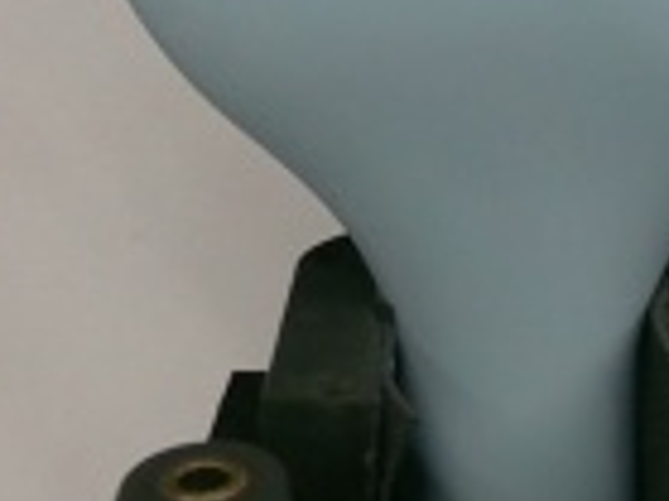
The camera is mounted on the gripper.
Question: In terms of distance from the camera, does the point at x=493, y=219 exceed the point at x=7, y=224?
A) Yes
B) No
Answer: B

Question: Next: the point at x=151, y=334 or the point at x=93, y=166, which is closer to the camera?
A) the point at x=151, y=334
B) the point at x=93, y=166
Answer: A

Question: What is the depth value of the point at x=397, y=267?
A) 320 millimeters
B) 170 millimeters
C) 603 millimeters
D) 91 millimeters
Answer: D

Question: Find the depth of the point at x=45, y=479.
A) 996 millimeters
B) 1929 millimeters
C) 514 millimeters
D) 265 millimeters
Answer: D

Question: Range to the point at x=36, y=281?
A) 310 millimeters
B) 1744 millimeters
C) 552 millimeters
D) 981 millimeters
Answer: A

